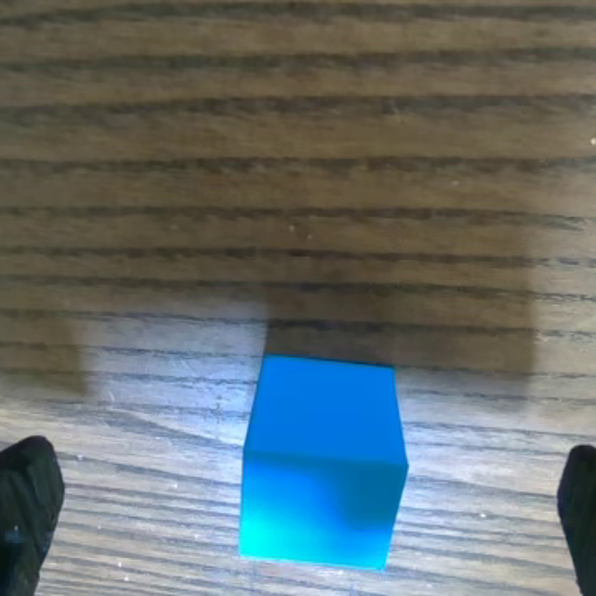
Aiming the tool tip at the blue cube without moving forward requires 0.2 centimeters to the right and 1.2 centimeters up.
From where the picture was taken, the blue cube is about 8.5 centimeters away.
